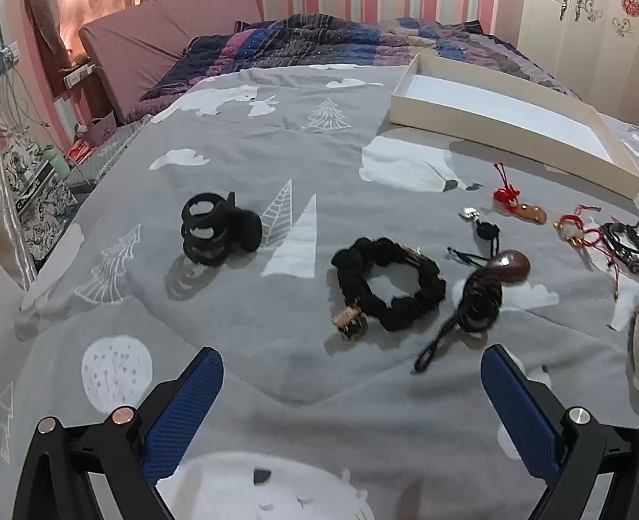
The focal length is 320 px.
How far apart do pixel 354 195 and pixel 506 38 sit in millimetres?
2790

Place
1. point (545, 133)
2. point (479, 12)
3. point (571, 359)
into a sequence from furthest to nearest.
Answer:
1. point (479, 12)
2. point (545, 133)
3. point (571, 359)

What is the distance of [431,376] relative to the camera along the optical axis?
5.95 inches

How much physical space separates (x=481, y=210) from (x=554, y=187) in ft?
0.361

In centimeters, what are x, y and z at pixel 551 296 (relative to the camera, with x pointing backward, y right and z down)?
(-17.2, 15.7, 2.5)

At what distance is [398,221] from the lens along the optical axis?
22.5 cm

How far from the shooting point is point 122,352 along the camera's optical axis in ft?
0.554

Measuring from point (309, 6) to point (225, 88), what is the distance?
2.683 m

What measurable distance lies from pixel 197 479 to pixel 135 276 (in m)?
0.148

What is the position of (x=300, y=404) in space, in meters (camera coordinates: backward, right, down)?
(-0.148, -0.011, 0.073)

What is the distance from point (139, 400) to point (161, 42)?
1.855 meters

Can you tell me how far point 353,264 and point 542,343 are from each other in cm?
12.9

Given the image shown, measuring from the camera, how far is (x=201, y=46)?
1.356 m

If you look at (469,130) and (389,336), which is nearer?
(389,336)

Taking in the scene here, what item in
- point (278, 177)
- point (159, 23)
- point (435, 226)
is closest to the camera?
point (435, 226)

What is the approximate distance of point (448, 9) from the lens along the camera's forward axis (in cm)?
197.5

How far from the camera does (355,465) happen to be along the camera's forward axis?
126 millimetres

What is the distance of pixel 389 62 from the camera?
114.1 centimetres

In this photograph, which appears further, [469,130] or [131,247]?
[469,130]

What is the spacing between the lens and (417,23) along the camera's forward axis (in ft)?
6.408

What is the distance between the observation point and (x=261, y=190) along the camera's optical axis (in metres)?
0.256

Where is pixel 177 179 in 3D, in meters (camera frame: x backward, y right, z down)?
(-0.278, -0.139, -0.077)

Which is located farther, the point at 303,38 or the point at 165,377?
the point at 303,38
